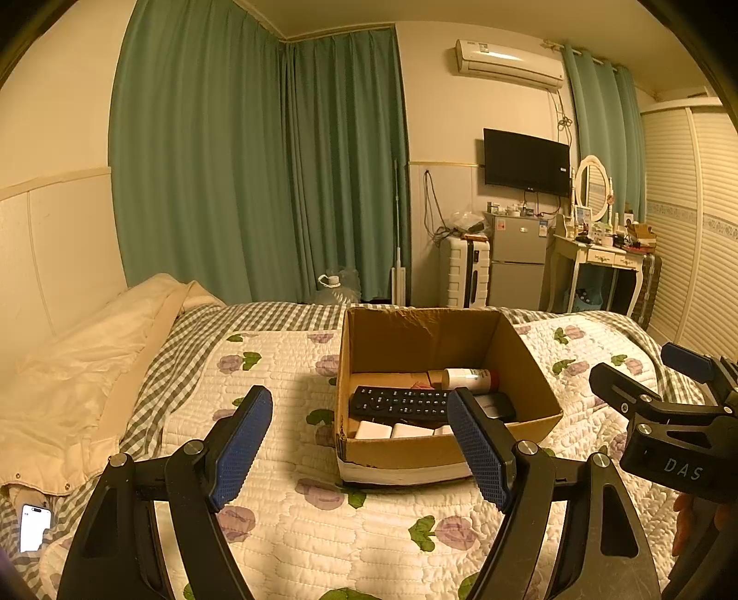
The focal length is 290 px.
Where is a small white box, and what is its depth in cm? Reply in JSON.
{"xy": [367, 430], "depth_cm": 29.9}
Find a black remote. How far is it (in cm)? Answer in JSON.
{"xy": [383, 403], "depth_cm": 32.8}
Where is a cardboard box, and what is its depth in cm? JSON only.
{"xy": [395, 346], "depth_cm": 37.8}
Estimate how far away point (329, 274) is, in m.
2.267
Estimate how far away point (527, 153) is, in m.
1.665
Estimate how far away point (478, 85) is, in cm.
157.8
